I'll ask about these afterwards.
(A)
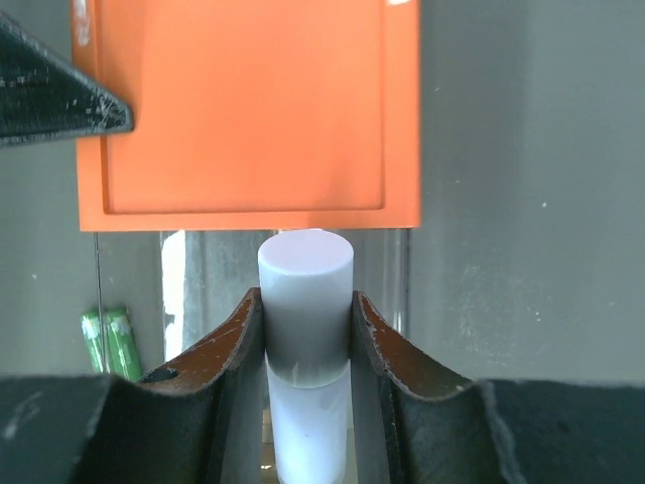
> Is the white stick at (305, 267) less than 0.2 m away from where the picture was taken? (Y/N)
Y
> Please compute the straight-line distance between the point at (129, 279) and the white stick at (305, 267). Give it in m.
0.286 m
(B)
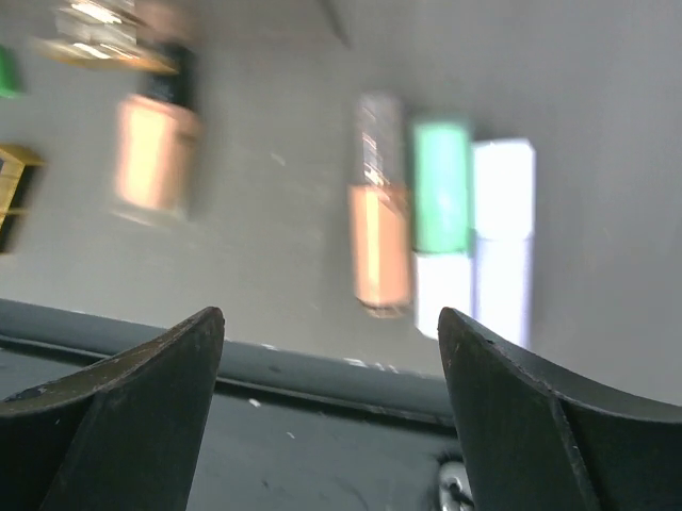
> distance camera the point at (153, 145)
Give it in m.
0.228 m
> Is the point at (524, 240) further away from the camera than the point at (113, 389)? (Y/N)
Y
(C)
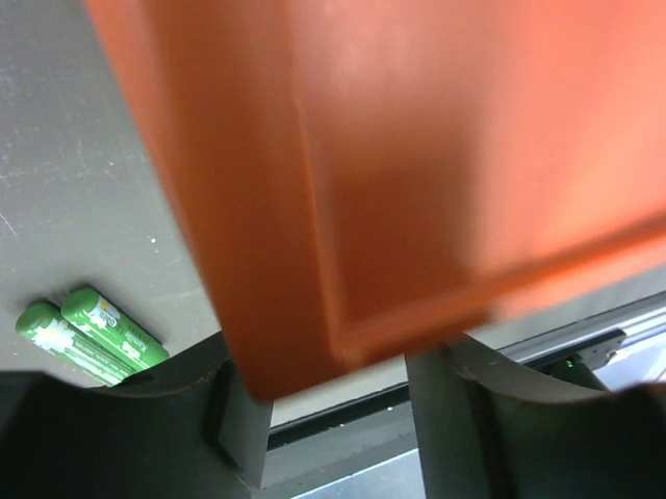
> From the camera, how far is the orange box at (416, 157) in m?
0.054 m
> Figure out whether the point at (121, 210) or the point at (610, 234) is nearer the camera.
the point at (610, 234)
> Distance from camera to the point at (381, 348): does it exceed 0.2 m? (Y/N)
N
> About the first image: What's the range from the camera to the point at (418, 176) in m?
0.171 m
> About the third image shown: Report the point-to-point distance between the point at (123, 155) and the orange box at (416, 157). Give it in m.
0.165 m
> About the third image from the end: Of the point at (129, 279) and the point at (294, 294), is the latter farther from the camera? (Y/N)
N
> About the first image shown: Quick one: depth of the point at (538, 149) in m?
0.299 m
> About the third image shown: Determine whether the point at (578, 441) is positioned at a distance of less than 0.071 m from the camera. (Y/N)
Y
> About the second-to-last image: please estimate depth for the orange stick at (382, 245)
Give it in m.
0.222 m
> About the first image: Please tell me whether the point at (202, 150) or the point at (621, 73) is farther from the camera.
the point at (621, 73)
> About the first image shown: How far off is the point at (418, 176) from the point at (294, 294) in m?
0.084 m
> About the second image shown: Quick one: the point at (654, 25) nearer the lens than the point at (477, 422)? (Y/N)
N
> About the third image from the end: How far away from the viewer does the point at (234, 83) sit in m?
0.183 m
